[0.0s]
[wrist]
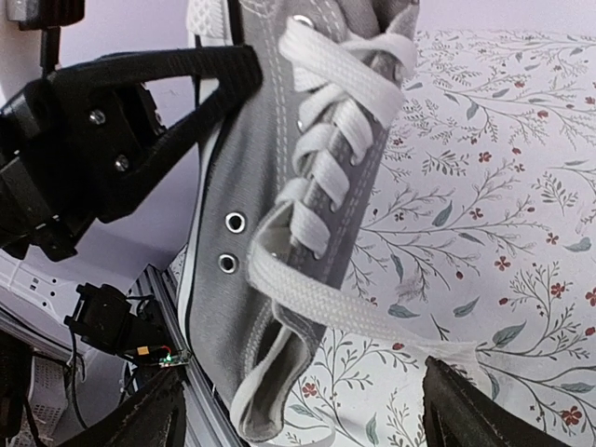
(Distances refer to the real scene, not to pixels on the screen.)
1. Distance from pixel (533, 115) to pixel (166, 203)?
About 62.8 centimeters.
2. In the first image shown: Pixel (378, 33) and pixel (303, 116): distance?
About 3.7 centimeters.
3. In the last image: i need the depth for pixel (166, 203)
About 59.4 centimeters.
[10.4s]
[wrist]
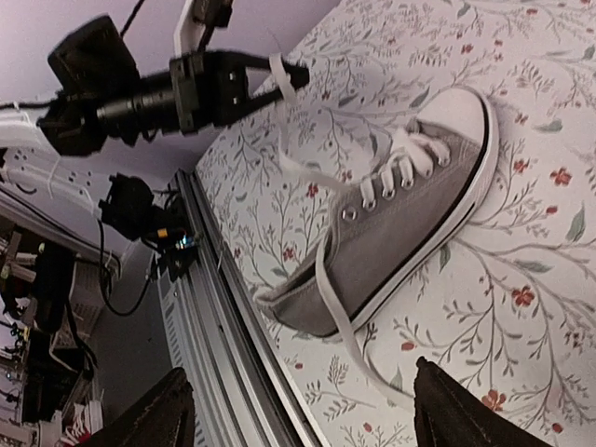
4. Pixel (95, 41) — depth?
About 19.2 centimeters.
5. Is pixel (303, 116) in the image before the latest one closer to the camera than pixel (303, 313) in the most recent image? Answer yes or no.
Yes.
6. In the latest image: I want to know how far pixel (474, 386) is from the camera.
About 16.9 centimeters.
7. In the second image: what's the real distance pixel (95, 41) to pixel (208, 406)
About 38.2 centimeters.
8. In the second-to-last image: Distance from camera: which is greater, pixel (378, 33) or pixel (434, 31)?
Pixel (434, 31).
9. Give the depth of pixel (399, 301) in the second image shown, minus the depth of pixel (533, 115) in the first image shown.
-6.6 centimeters.
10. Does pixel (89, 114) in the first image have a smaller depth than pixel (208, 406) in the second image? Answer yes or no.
Yes.
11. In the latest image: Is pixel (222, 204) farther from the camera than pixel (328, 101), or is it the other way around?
Pixel (222, 204).
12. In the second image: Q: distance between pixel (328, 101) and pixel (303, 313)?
About 30.6 centimeters.
